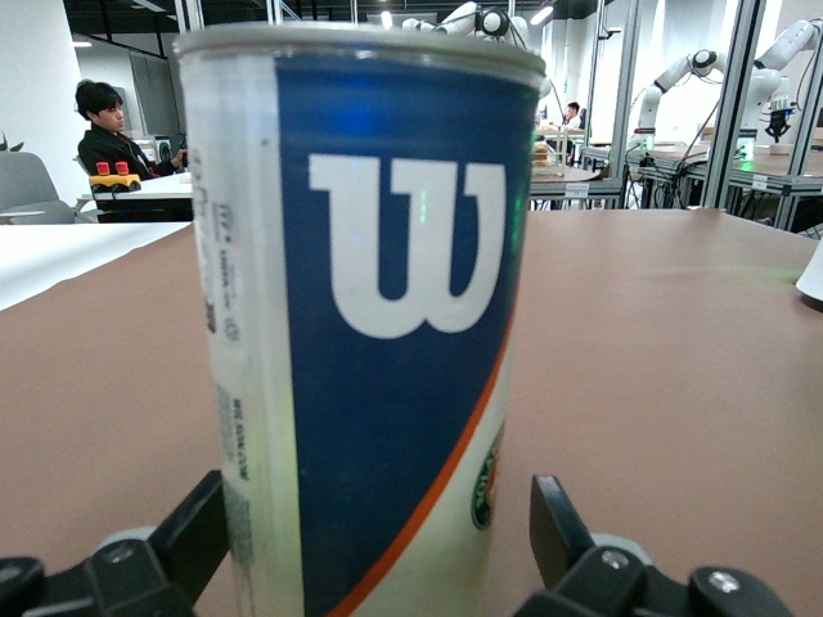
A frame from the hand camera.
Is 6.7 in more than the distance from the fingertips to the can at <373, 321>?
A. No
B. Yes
B
